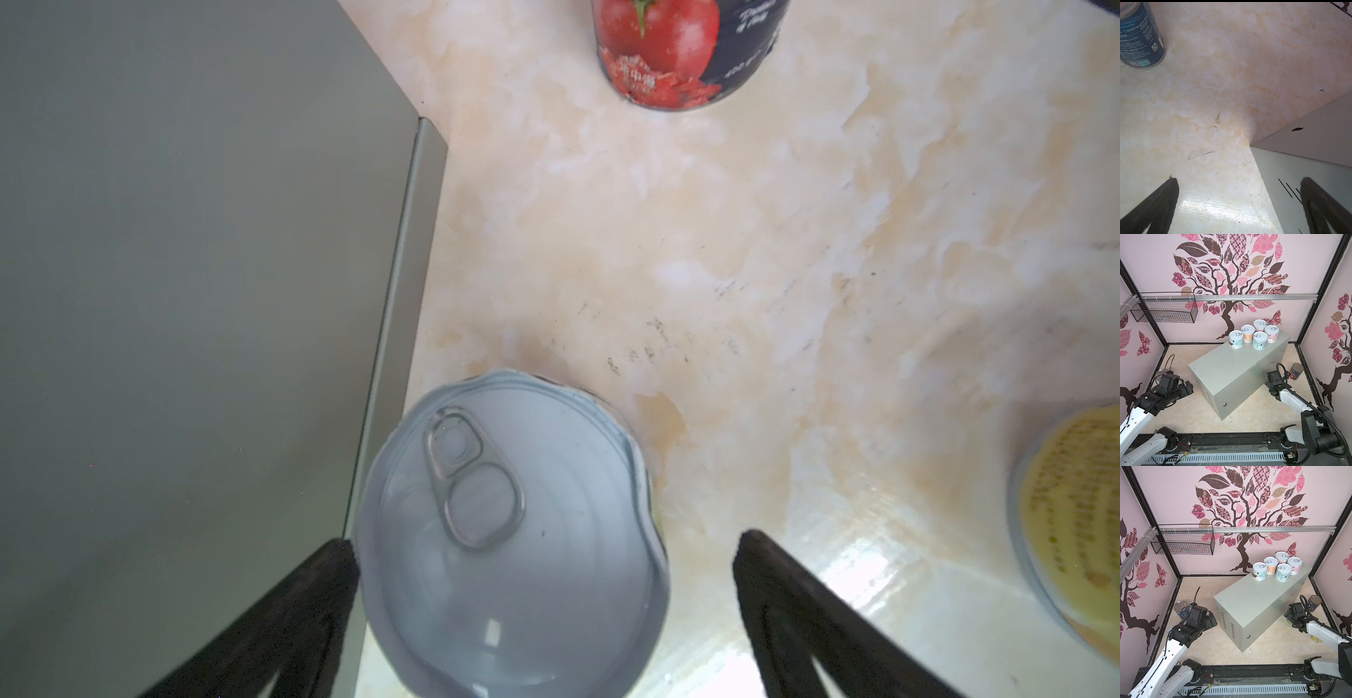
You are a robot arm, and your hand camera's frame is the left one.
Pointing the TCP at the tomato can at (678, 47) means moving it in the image up.
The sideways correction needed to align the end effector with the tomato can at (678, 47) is 4.8 centimeters to the right.
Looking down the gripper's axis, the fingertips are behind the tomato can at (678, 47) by 9.9 centimeters.
